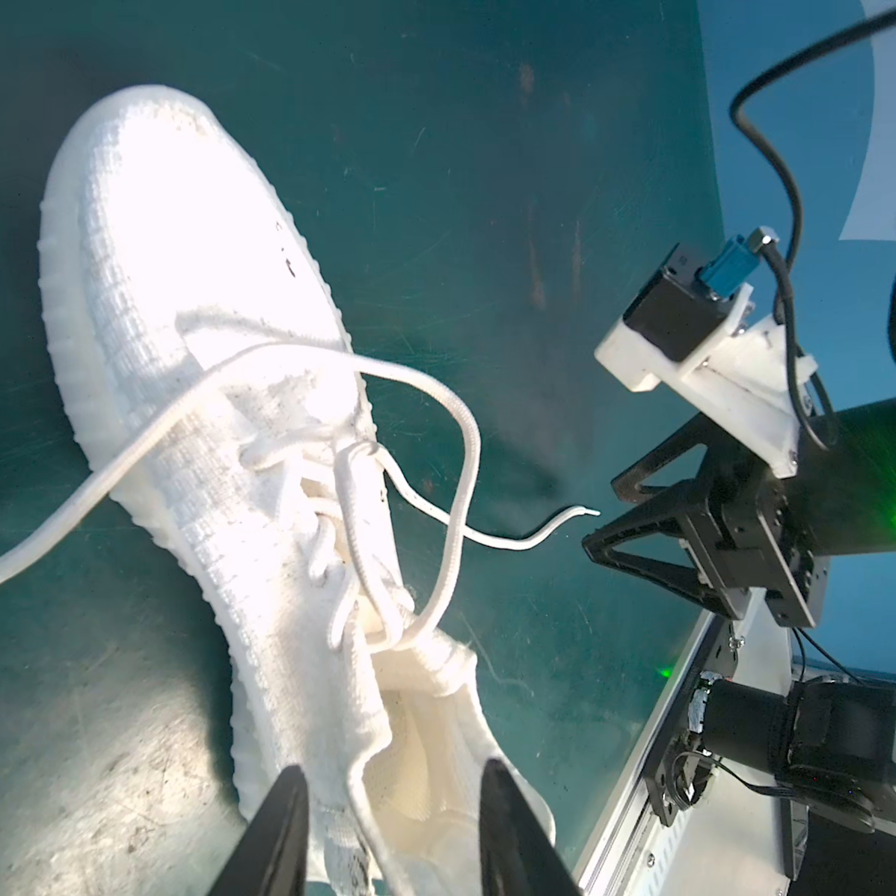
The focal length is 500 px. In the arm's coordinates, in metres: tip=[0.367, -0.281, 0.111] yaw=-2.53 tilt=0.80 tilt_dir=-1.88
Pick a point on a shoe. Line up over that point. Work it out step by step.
Shoe: at (180, 278)
Where the gripper would land: (250, 683)
Offset right in the image ≈ -0.017 m
Offset up in the image ≈ 0.101 m
Image right, in the arm's axes = (cos(yaw), sin(yaw)) = (cos(-2.53), sin(-2.53)) = (-0.819, -0.574)
Image up, in the arm's axes = (-sin(yaw), cos(yaw)) = (0.574, -0.819)
Move = offset right × image right + offset up × image up = -0.017 × (-0.819, -0.574) + 0.101 × (0.574, -0.819) = (0.072, -0.073) m
Target = tip + move = (0.367, -0.281) + (0.072, -0.073) = (0.439, -0.354) m
Distance to move = √(0.072² + (-0.073)²) = 0.103 m
Lined up before moving (within 0.02 m)? 0.103 ≥ 0.02, so no
